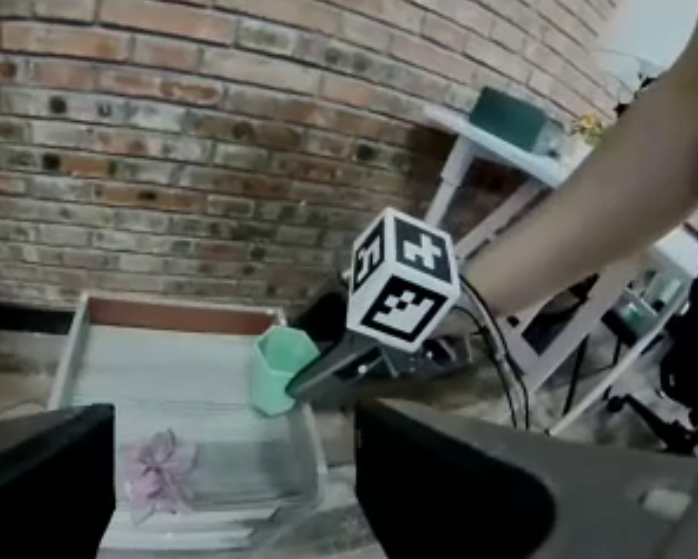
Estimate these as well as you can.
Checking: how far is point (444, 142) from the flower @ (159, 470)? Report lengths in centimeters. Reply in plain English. The distance from point (444, 142) to the flower @ (159, 470) is 87.5 centimeters.
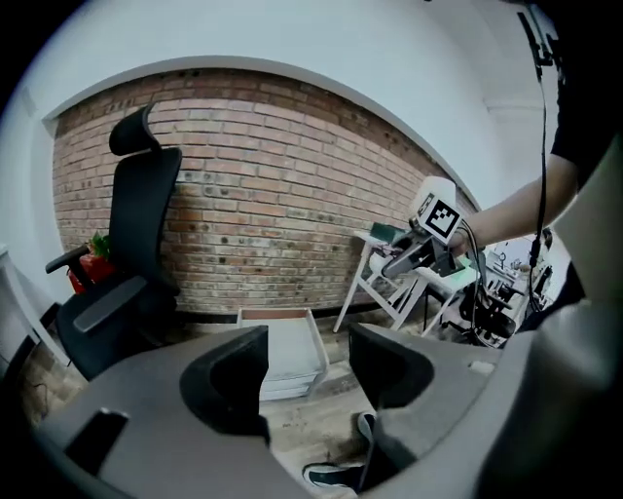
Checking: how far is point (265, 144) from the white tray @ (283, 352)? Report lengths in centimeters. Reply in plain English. The distance from point (265, 144) to the white tray @ (283, 352) is 89.5 centimeters.
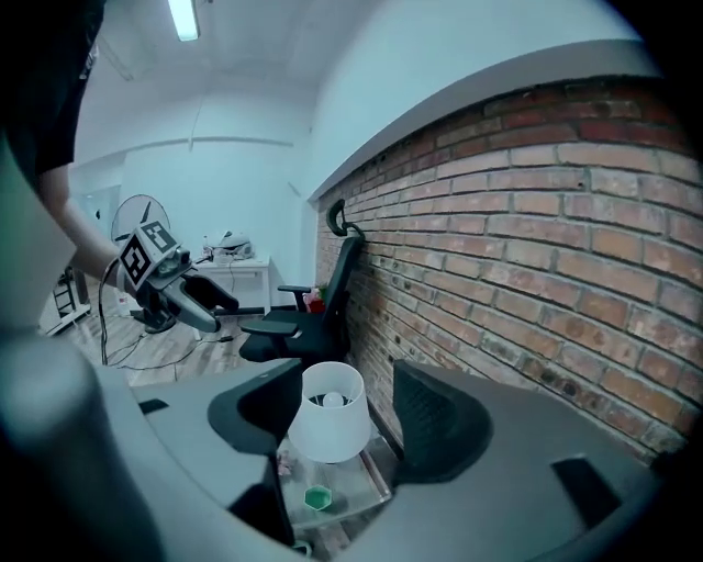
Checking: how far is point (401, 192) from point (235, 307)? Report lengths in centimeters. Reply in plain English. The distance from point (401, 192) to point (235, 307) is 69.4 centimeters.
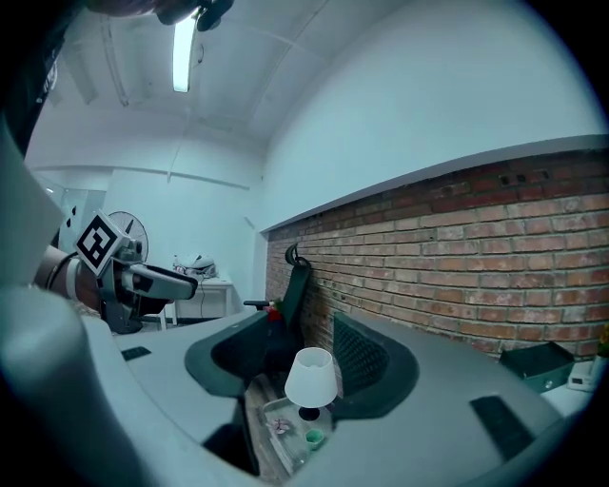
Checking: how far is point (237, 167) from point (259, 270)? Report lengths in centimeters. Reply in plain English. The distance from point (237, 167) to point (259, 270) is 169.8 centimeters.
